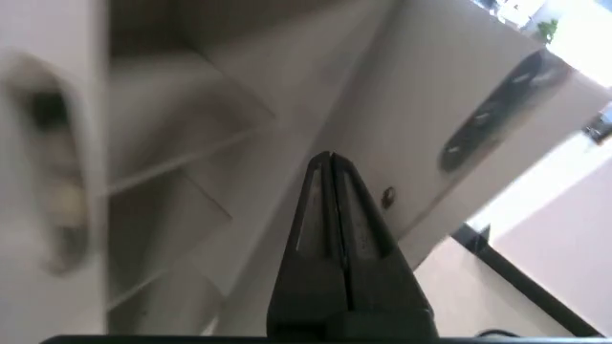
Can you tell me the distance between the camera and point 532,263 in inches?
48.40

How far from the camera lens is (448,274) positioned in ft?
4.331
